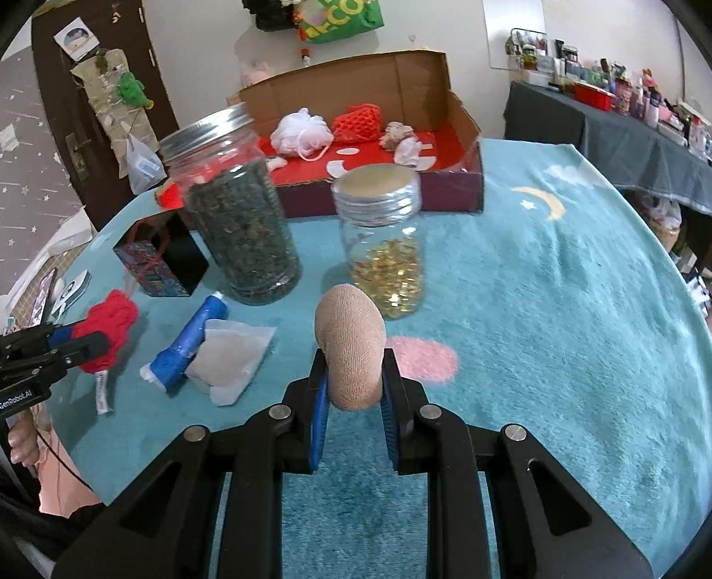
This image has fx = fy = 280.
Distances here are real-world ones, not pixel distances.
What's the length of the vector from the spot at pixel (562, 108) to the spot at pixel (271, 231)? Roughly 85 cm.
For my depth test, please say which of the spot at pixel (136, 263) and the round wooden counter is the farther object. I don't see a round wooden counter.
